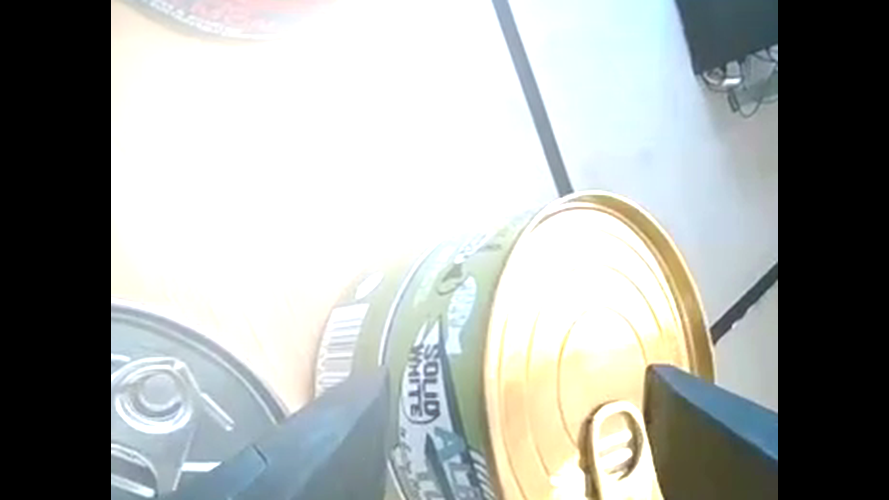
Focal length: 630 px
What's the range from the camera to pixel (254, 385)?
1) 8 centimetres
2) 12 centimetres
2) 12 centimetres

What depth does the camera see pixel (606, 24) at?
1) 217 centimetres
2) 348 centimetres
1) 217 centimetres

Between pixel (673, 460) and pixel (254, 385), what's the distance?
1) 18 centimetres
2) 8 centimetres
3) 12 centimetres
2) 8 centimetres

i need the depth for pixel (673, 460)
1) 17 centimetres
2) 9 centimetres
2) 9 centimetres

